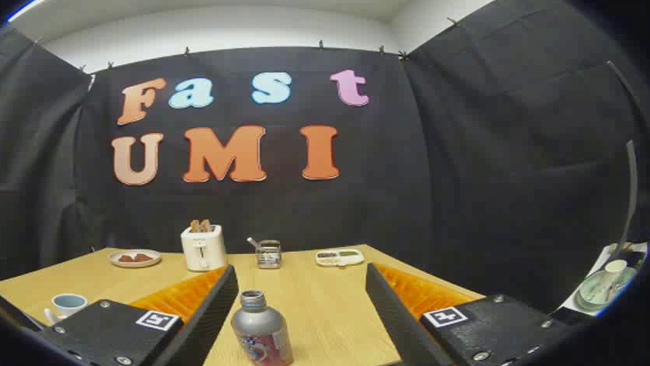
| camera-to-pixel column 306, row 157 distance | 1.19 m |
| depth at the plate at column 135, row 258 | 0.78 m |
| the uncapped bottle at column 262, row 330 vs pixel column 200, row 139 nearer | the uncapped bottle at column 262, row 330 |
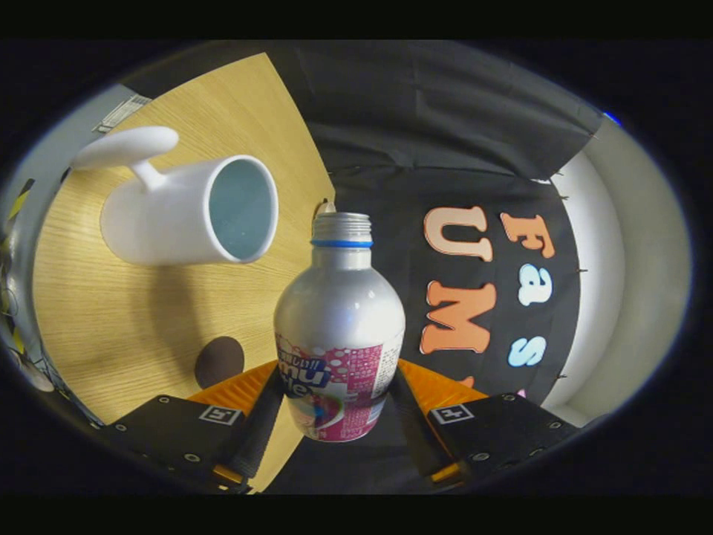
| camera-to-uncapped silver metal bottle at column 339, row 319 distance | 0.10 m |
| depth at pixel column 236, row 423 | 0.06 m |
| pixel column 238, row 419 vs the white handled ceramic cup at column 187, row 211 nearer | pixel column 238, row 419 |
